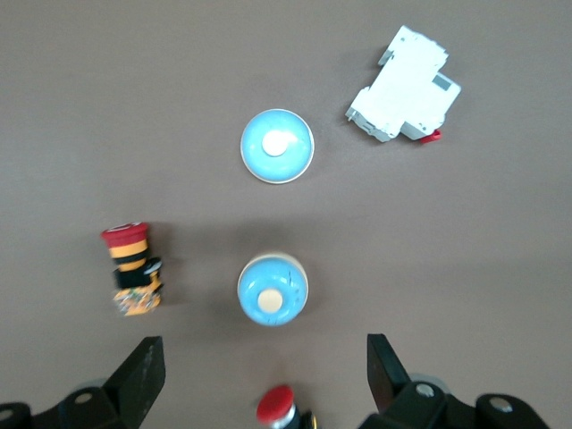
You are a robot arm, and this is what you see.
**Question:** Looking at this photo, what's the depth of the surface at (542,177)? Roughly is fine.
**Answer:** Around 307 mm.

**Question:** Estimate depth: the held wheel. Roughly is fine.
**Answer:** Not visible.

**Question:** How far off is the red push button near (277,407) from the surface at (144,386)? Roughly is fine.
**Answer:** Around 214 mm.

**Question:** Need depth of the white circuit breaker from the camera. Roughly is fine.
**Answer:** Around 269 mm.

